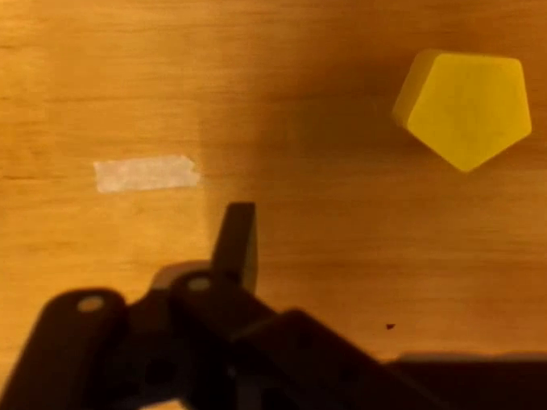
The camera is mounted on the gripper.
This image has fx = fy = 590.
[request] Please report the distance between the lens and point x=337, y=33.
[reply] About 0.23 m from the camera.
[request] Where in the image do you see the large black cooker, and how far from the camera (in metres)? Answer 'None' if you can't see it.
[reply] None
[request] Need depth of point x=435, y=184 from the camera.
[reply] Roughly 0.24 m from the viewpoint.
[request] Find a whitish tape strip. Give the pixel, then the depth in metres. Answer 'None' if you can't see it.
[reply] x=145, y=173, 0.25 m
